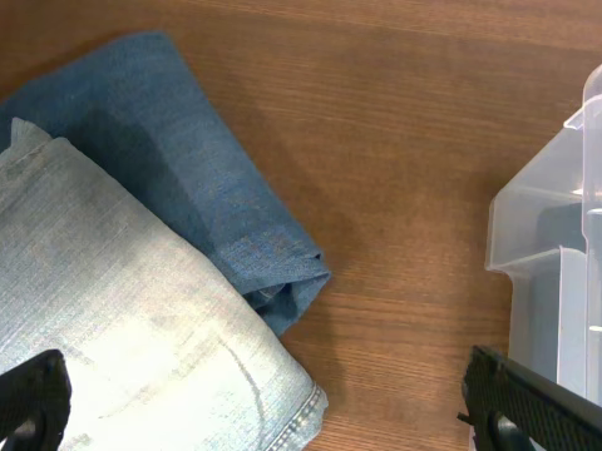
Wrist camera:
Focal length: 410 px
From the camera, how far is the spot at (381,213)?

12.7 inches.

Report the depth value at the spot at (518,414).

3.1 inches.

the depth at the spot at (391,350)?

11.6 inches.

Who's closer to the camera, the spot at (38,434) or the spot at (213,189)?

The spot at (38,434).

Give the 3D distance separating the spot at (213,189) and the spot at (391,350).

6.6 inches.

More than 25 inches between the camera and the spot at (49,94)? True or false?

False.

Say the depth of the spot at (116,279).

8.5 inches.

